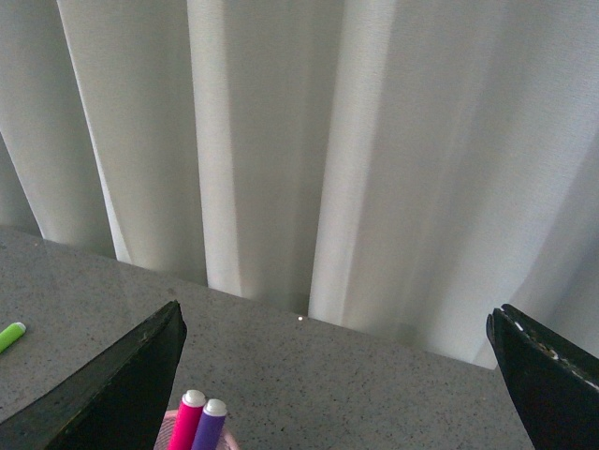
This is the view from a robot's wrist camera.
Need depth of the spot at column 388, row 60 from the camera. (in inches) The spot at column 388, row 60 sits about 11.4 in away.
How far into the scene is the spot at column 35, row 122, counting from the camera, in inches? I'd say 18.2 in.
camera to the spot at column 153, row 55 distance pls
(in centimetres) Its depth is about 39.2 cm.
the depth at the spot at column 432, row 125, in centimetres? Depth: 34.0 cm.
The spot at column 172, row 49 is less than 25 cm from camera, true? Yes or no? No
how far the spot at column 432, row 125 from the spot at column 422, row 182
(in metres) Straight line: 0.059 m.
